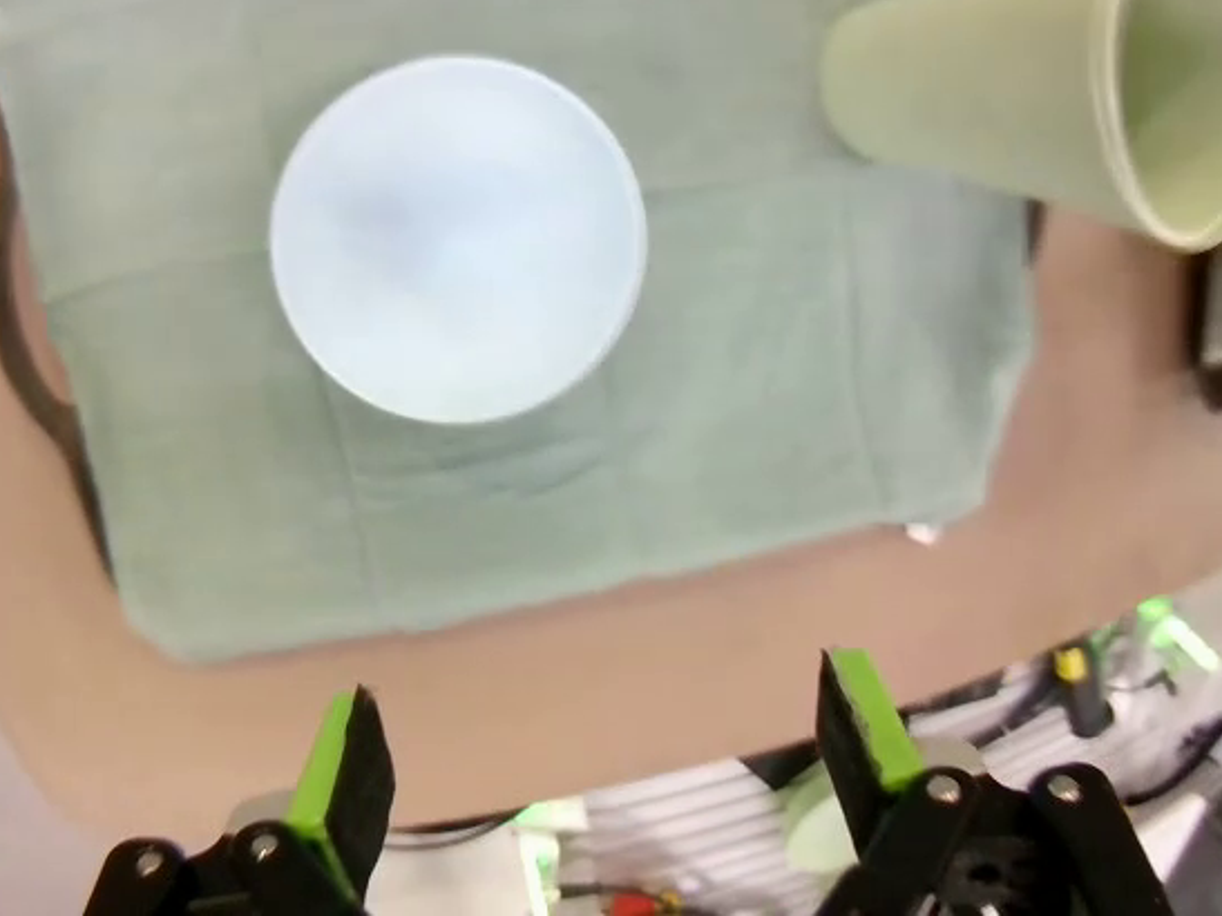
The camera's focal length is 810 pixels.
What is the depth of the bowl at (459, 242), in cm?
26.9
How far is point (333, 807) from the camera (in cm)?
9.8
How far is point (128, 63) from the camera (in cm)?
23.7
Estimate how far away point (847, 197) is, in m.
0.31
